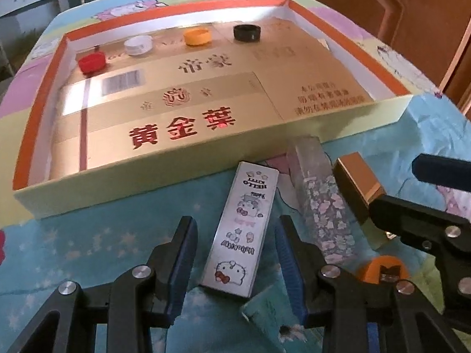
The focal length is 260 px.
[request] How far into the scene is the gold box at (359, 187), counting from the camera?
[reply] I'd estimate 13.7 cm.
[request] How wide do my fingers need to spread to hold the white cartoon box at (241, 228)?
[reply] It's about 2.4 cm across.
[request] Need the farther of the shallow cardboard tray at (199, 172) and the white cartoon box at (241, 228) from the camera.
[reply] The shallow cardboard tray, I'd say.
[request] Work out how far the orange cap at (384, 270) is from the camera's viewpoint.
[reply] 10.9 cm or so.
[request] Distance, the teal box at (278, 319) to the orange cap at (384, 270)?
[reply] Roughly 6.1 cm.
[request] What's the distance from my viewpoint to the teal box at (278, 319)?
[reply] 9.8 cm, roughly.
